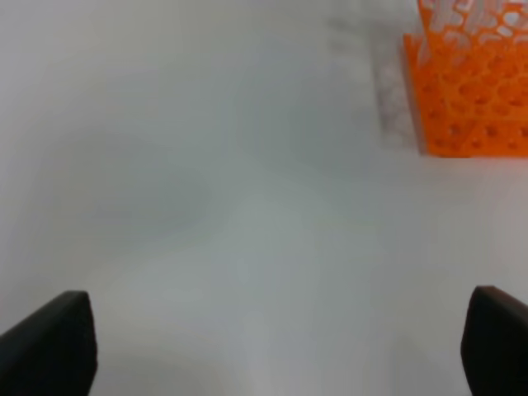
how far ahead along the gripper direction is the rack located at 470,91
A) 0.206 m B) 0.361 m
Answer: B
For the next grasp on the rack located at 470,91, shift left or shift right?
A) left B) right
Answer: B
